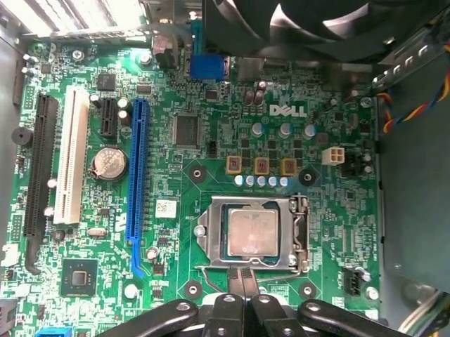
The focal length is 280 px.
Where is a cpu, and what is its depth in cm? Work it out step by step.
Position in the image: (252, 232)
Edges: (228, 232), (278, 232)
Apparent size = 278 - 228 = 50 px
Real size ≈ 3.2 cm
Depth = focal length × real size / apparent size = 280 × 3.2 / 50 = 17.9 cm
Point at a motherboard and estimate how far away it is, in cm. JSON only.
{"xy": [169, 91], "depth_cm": 19.2}
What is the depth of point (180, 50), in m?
0.190
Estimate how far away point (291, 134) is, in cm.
19.3
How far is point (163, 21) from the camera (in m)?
0.164
